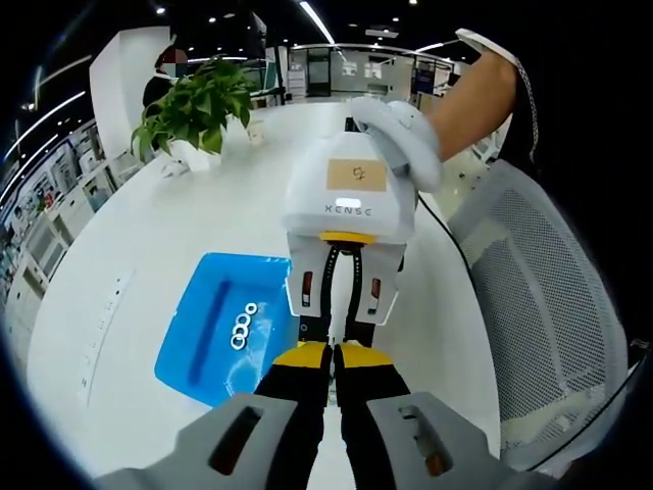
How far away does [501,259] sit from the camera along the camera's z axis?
0.841ft

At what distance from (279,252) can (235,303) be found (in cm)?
10.1

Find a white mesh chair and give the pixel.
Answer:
(550, 296)

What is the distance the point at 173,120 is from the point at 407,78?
589.9cm

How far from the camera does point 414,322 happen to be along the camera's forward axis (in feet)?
0.755

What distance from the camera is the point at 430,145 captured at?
8.7 centimetres

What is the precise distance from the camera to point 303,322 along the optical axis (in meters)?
0.159

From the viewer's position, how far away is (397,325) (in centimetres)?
22.9

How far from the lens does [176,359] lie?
161mm

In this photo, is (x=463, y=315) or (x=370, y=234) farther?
(x=463, y=315)

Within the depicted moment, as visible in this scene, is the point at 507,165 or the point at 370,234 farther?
the point at 507,165

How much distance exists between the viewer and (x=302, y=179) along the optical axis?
94 mm

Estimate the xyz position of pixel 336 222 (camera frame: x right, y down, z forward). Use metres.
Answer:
(0.002, -0.010, 0.090)

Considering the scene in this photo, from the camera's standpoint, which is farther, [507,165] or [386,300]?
[507,165]

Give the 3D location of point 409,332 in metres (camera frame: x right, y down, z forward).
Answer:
(0.090, 0.098, 0.222)

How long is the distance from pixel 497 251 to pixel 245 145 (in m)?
0.809

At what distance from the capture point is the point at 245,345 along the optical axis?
0.210m

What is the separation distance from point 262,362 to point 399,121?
0.227 meters
